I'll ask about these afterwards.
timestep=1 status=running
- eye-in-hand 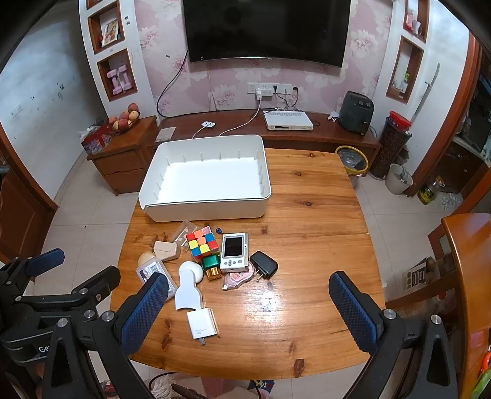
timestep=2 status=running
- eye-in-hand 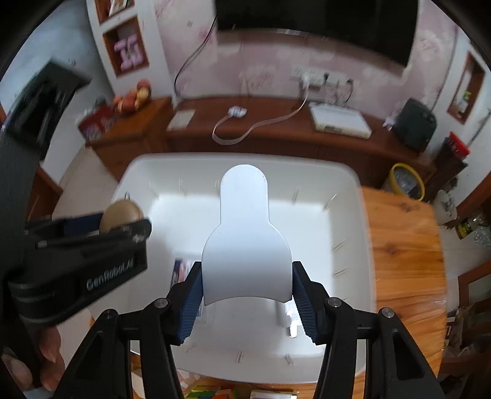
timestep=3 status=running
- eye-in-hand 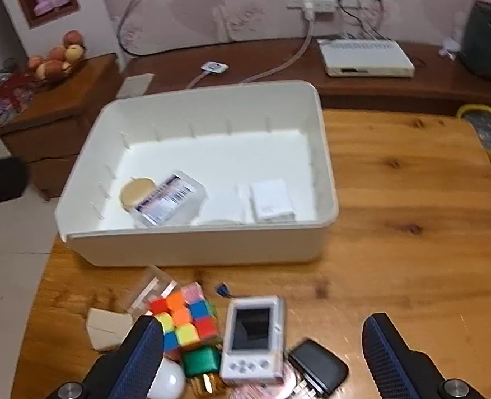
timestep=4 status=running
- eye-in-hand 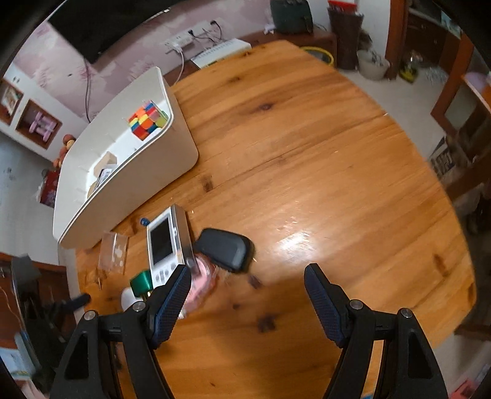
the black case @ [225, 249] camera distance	17.7 cm
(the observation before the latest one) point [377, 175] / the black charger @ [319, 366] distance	27.0 cm
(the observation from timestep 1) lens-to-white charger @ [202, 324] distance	29.1 cm
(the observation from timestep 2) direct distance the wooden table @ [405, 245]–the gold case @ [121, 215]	41.0 cm
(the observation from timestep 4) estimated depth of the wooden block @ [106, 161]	28.5 cm
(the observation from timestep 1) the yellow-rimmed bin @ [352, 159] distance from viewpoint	118.7 cm
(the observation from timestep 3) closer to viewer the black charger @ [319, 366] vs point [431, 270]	the black charger @ [319, 366]
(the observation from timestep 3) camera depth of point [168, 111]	49.2 cm
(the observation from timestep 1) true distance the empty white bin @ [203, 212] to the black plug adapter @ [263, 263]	17.5 cm
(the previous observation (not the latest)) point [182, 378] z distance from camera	29.2 cm
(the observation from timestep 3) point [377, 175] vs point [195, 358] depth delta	15.7 cm
